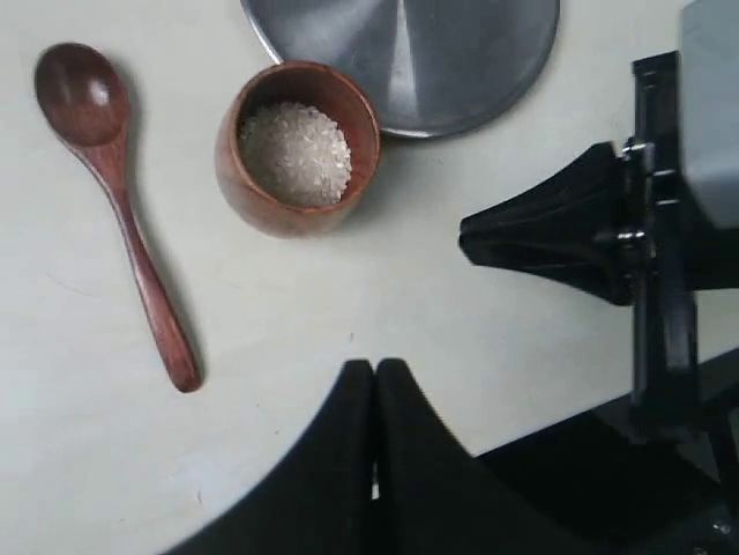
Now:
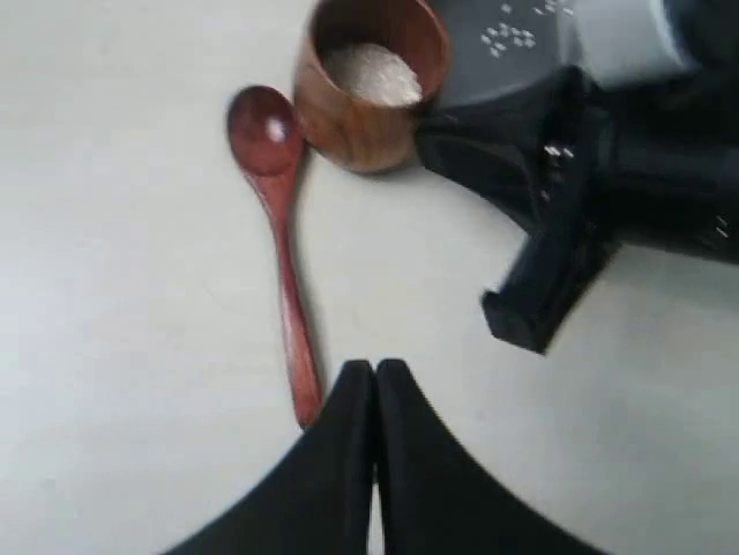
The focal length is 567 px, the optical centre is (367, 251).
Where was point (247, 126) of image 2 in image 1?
[63, 88]
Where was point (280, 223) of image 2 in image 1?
[117, 194]
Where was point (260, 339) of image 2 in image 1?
[121, 316]
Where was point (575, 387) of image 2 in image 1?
[438, 303]
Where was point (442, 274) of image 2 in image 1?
hidden
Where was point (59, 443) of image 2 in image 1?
out of view
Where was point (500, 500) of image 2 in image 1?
on the gripper
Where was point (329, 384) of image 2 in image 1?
[202, 346]
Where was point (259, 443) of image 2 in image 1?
[139, 415]
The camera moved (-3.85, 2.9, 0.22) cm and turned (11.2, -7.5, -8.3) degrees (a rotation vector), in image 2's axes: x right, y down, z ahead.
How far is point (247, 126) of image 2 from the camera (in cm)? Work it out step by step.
Match in image 1: (63, 88)
Lens distortion: small
Without the rotation = (63, 88) rotated by (-11.2, 7.5, 8.3) degrees = (179, 176)
Parallax in x = 179 - 247 = -68 px
Pixels from centre = 179 - 367 = -188 px
Depth = (focal length × move right - pixels from centre × move ahead) / parallax = (567 × (-3.85) - (-188) × 0.22) / (-68) = (-2182.95 - (-41.36)) / (-68) = -2141.59 / (-68) = 31.5 cm
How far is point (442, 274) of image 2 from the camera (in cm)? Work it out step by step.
Match in image 1: hidden, so can't triangulate
Estimated depth ≈ 31.8 cm
